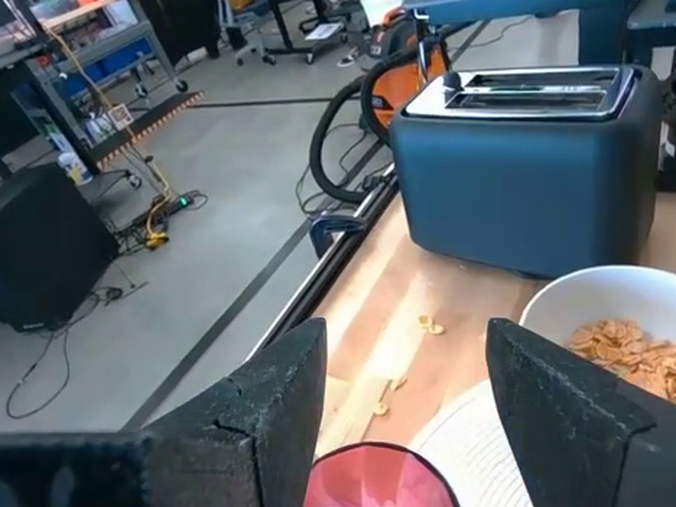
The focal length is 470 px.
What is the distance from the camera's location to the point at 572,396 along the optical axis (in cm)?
6.7

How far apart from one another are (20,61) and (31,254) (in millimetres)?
1335

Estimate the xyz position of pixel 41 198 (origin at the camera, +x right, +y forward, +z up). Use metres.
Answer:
(-1.391, 2.265, 0.258)

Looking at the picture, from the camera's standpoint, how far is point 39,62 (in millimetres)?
3096

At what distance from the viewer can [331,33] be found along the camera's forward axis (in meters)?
4.708

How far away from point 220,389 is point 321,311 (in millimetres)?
474

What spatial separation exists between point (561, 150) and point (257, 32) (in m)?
5.762

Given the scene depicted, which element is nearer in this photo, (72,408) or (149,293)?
(72,408)

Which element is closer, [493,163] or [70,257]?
[493,163]

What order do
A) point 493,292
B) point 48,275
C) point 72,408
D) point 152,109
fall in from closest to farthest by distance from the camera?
point 493,292 < point 72,408 < point 48,275 < point 152,109

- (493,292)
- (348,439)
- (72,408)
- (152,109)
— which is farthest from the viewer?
(152,109)

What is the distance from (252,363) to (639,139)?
0.378 meters

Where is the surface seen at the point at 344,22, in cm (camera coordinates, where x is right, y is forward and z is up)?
(7.3, 489.9, 242.4)

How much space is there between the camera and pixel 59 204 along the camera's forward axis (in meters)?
2.357

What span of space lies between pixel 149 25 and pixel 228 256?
356.8cm

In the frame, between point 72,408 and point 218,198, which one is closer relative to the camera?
point 72,408

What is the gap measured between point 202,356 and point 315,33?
158.56 inches

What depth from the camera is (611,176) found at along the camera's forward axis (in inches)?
13.91

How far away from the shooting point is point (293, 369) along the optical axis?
0.078 meters

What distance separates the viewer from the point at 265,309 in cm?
195.5

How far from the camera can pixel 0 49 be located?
272.8 cm

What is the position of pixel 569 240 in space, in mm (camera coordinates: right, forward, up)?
(207, 404, 12)

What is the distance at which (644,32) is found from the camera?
2.399 ft
